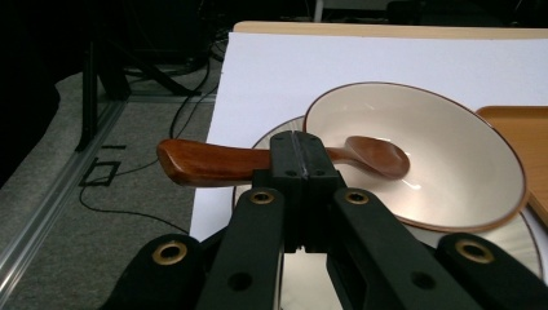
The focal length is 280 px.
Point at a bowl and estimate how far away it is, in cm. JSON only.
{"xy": [459, 193], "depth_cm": 16.9}
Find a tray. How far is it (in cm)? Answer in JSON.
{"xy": [520, 122], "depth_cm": 28.2}
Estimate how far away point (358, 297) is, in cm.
6.8
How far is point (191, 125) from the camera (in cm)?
123.0
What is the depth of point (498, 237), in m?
0.172
